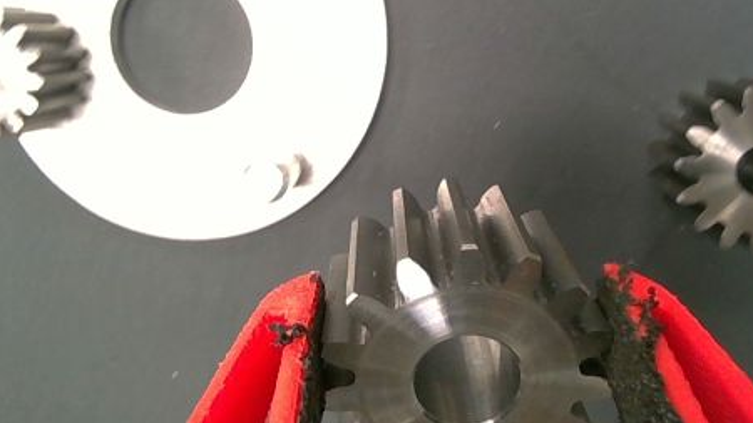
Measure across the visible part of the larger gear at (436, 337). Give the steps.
Physical size ~ 3.8 cm
Opposite edges: (323, 345), (603, 327)
Apparent size = sqrt((603 - 323)**2 + (345 - 327)**2) = 281 px
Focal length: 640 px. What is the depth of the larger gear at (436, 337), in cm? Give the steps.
Depth = focal length * physical size / apparent size = 640 * 3.8 / 281 = 8.7 cm
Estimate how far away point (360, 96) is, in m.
0.22
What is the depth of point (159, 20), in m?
0.22
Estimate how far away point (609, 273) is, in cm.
8.9
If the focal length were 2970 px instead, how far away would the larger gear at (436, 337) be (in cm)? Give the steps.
Depth = focal length * physical size / apparent size = 2970 * 3.8 / 281 = 40.2 cm
